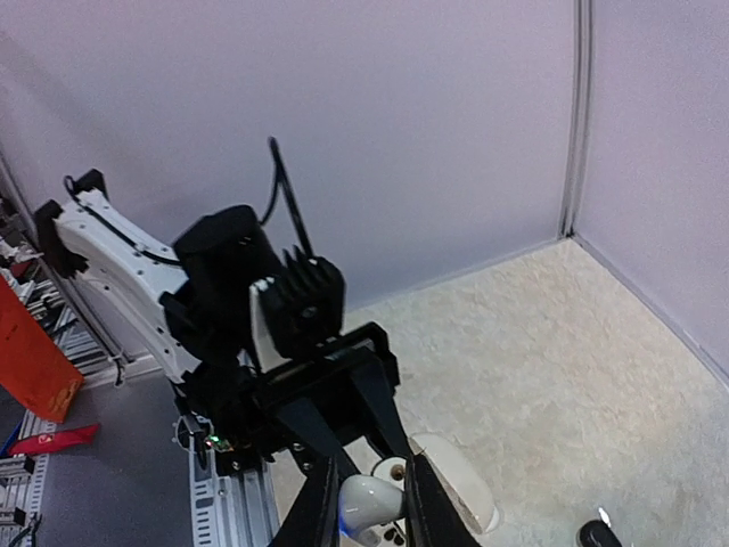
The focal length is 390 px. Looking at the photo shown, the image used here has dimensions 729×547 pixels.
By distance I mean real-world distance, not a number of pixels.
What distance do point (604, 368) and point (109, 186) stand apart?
0.826m

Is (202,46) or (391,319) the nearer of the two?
(202,46)

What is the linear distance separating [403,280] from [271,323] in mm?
627

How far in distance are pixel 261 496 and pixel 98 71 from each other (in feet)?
2.082

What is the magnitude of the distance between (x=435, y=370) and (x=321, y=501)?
1.769ft

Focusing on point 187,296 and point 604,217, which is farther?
point 604,217

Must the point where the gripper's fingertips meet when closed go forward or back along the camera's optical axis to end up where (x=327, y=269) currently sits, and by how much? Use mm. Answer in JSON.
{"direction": "forward", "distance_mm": 71}

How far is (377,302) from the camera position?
72.5 centimetres

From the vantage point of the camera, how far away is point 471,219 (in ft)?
2.437

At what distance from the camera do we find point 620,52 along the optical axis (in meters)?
0.502

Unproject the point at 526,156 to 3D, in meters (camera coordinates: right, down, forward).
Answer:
(0.315, -0.226, 0.695)

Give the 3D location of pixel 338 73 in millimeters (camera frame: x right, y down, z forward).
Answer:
(-40, -291, 519)

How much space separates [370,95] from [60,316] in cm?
99.4

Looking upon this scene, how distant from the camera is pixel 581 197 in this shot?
0.757 meters

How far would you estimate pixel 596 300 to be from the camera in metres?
0.633

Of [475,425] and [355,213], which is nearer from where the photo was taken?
[475,425]

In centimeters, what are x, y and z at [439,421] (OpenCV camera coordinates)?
(10.4, 21.1, 51.6)

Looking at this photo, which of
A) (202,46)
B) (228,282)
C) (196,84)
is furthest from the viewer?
(196,84)

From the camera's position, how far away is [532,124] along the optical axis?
0.659 meters

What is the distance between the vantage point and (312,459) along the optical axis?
203 millimetres

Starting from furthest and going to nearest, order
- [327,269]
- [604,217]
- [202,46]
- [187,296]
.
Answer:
[604,217] → [202,46] → [187,296] → [327,269]

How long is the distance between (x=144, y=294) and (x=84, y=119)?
1.121 ft

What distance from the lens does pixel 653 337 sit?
0.540 metres

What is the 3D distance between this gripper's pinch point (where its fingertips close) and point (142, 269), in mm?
316

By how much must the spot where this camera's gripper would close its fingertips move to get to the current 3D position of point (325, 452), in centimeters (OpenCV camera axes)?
(-2.1, 3.6, 8.2)

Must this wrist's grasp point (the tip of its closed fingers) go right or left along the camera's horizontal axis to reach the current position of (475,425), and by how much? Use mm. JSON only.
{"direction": "right", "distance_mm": 152}

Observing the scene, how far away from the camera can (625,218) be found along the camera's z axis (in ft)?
2.095
